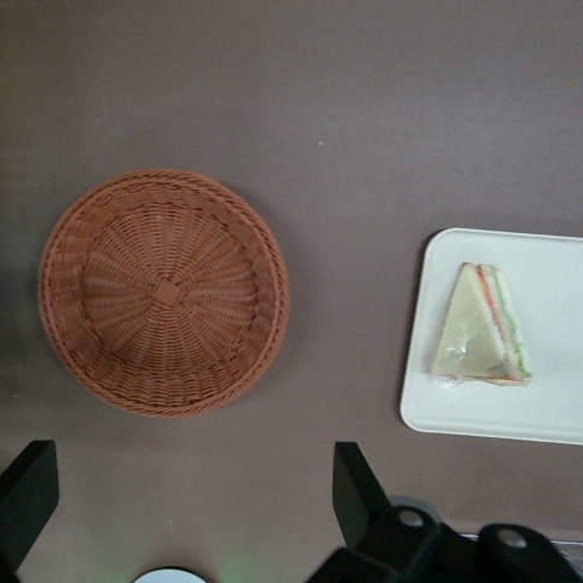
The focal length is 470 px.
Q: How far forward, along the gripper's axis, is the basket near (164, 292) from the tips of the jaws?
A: The basket near (164, 292): 16.7 in.
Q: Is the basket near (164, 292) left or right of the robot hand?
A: Left!
